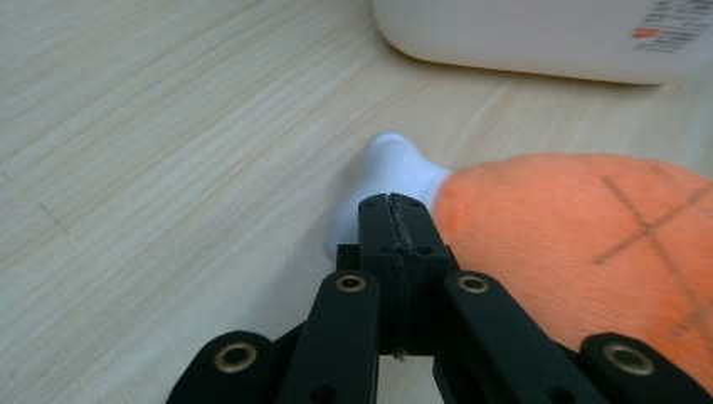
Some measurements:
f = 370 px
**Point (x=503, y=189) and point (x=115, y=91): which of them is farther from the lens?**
The farther one is point (x=115, y=91).

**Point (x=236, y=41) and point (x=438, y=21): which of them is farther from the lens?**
The farther one is point (x=236, y=41).

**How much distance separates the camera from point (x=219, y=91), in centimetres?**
That's 17.3cm.

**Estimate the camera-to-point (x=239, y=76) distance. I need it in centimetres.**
I'd estimate 17.8cm.

